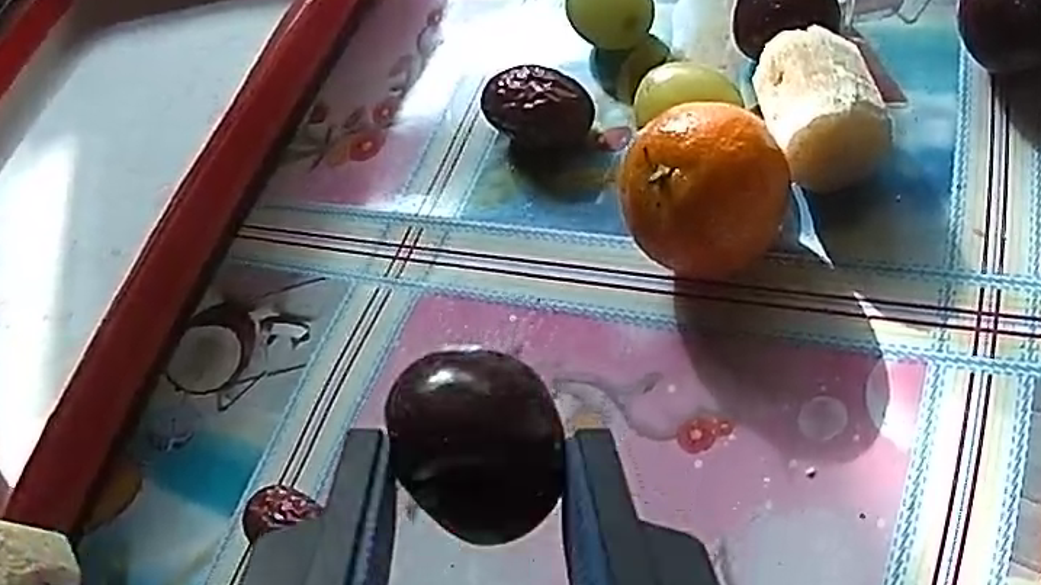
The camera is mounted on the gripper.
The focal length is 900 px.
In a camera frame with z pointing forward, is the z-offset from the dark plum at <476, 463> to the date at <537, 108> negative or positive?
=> Positive.
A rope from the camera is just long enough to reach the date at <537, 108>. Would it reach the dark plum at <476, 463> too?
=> Yes.
